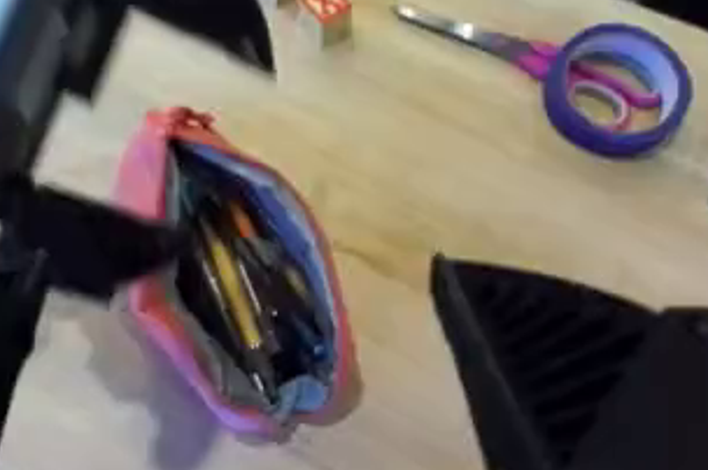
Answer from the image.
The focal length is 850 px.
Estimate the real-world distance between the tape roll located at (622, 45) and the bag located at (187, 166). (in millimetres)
~342 mm

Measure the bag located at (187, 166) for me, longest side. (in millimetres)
Looks like 221 mm.

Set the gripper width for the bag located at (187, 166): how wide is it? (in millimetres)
My estimate is 118 mm.

